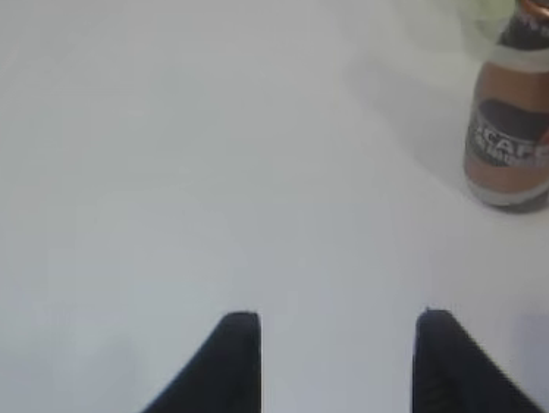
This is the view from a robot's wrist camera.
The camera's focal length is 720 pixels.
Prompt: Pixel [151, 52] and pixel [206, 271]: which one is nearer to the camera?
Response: Pixel [206, 271]

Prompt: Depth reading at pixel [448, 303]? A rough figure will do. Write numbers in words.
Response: Three hundred sixty-nine millimetres

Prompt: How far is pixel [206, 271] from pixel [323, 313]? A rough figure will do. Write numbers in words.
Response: Seventy millimetres

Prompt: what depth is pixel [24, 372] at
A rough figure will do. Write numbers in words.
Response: Three hundred eighty-three millimetres

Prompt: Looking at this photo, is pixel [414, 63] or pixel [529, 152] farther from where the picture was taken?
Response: Pixel [414, 63]

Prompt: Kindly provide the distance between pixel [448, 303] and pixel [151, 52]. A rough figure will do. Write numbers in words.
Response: Two hundred sixty-two millimetres

